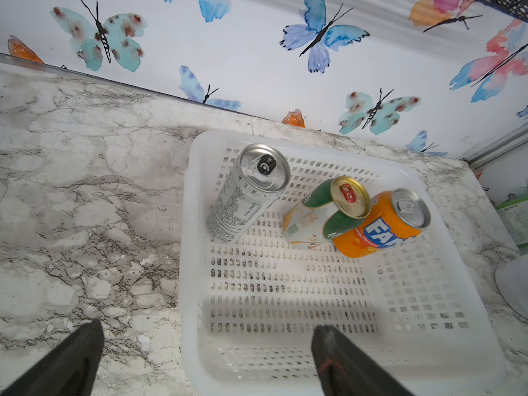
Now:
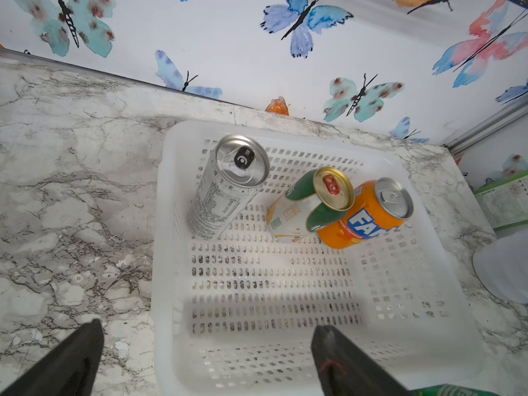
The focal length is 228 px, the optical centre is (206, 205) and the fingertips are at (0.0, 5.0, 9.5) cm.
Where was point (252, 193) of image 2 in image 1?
[273, 197]
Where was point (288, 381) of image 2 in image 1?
[306, 378]
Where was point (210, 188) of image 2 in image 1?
[233, 192]
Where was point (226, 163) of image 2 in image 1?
[249, 170]
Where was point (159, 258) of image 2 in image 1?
[186, 257]
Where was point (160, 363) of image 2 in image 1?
[187, 353]
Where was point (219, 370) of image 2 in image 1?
[238, 365]
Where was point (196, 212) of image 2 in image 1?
[217, 216]
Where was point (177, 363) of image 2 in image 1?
[201, 355]
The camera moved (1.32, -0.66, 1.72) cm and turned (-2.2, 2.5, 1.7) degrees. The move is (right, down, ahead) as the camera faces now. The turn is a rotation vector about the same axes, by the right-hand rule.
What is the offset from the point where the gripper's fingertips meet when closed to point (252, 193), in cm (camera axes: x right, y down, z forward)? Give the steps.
Match in image 1: (273, 197)
Lens distortion: small
Without the rotation = (273, 197) rotated by (2.2, -2.5, -1.7) degrees = (262, 187)
Parallax in x = 262 - 252 = 10 px
Pixels from centre = 262 - 206 = 56 px
Depth = (focal length * move right - pixels from centre * move ahead) / parallax = (228 * 1.32 - 56 * 1.72) / 10 = (300.96 - 96.32) / 10 = 204.64 / 10 = 20.5 cm
Right of the camera = (x - centre x) * depth / focal length = (252 - 206) * 20.5 / 228 = 4.1 cm
Down from the camera = (y - centre y) * depth / focal length = (193 - 205) * 20.5 / 228 = -1.1 cm
From the fingertips = (right, down, depth) - fingertips = (4.1, -1.1, 20.5) - (0.0, 5.0, 9.5) = (4.1, -6.1, 11.0) cm
Would closing now pinch that exact spot? no
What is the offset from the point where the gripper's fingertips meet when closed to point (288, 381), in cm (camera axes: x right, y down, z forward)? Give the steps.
Match in image 1: (306, 378)
Lens distortion: small
Without the rotation = (306, 378) rotated by (2.2, -2.5, -1.7) degrees = (297, 359)
Parallax in y = 359 - 381 = -22 px
Pixels from centre = 359 - 205 = 154 px
Depth = (focal length * move down - pixels from centre * move ahead) / parallax = (228 * (-0.66) - 154 * 1.72) / (-22) = (-150.48 - 264.88) / (-22) = -415.36 / (-22) = 18.9 cm
Right of the camera ≈ 6.8 cm
Down from the camera ≈ 13.6 cm
From the fingertips = (right, down, depth) - fingertips = (6.8, 13.6, 18.9) - (0.0, 5.0, 9.5) = (6.8, 8.6, 9.4) cm
Would closing now pinch that exact spot? no
